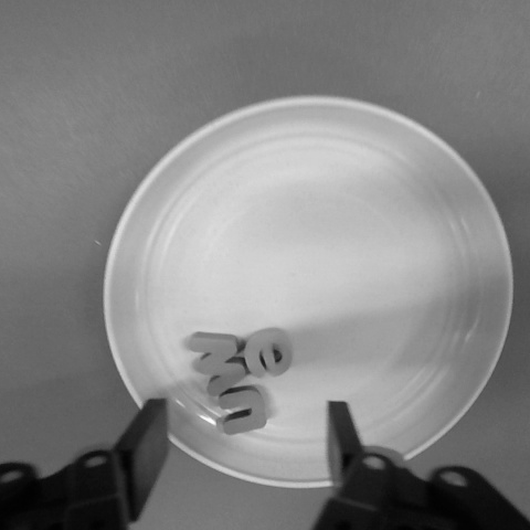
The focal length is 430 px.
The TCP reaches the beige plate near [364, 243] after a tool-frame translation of 5.6 cm to the right, 6.5 cm up and 6.3 cm forward.
